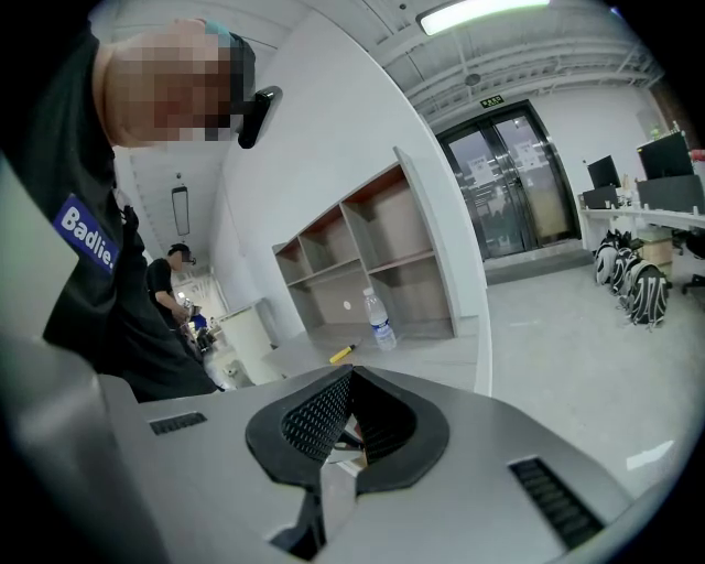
Can you tell if the point at (323, 204) is more than 10 inches away from the camera?

yes

What's the camera depth reading for the point at (239, 179)?

roughly 47.8 inches

Distance of the point at (248, 367) relative to the point at (239, 179)?

roughly 65.5 inches

Checking: how far is the point at (407, 172) from my camera right now?

roughly 15.4 inches

What's the depth to the point at (414, 266)?

roughly 23.6 inches

Length of the straight line joining the point at (414, 266) and the point at (345, 160)?

roughly 20.5 inches

what's the real distance the point at (380, 306) to the point at (407, 172)

roughly 15.8 inches

